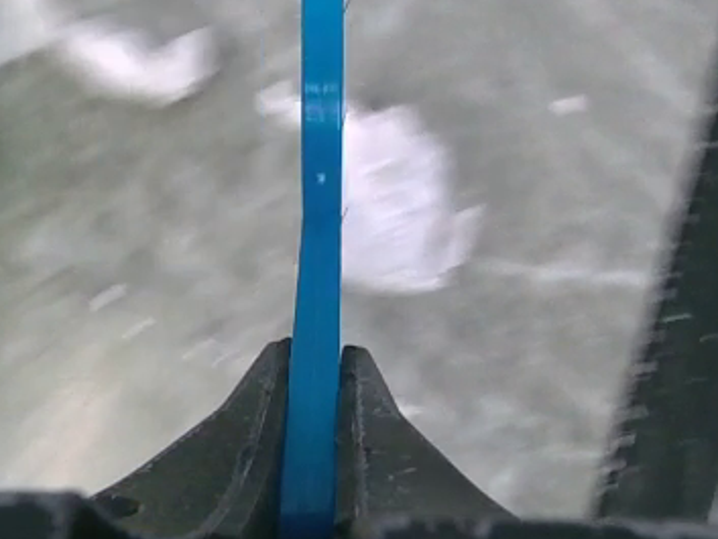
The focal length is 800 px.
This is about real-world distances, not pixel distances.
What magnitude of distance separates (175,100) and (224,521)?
0.324m

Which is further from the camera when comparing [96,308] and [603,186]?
[603,186]

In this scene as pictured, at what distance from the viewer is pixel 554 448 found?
393mm

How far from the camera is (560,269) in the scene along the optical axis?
0.398m

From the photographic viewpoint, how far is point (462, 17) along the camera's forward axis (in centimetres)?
39.5

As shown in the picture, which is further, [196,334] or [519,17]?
[519,17]

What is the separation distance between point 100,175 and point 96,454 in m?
0.126

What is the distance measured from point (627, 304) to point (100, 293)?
25.7 cm

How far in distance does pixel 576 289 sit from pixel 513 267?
35 mm

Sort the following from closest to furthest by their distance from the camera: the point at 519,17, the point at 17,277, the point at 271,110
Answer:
the point at 17,277 → the point at 271,110 → the point at 519,17

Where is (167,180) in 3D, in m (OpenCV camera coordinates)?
(-0.088, -0.041, 0.366)

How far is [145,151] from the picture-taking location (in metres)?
0.365

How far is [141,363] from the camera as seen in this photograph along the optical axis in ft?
1.183

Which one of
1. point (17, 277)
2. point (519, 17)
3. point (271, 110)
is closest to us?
point (17, 277)

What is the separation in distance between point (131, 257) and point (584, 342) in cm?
22.4

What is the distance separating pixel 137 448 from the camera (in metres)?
0.358

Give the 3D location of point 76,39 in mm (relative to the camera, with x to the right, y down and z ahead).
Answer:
(-127, -103, 356)

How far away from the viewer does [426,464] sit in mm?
88

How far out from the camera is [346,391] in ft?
0.370

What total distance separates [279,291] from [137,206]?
7.6 cm

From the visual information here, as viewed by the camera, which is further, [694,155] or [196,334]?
[694,155]

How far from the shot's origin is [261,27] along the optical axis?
37.7 cm

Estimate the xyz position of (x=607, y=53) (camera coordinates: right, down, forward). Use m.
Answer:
(0.127, -0.111, 0.408)
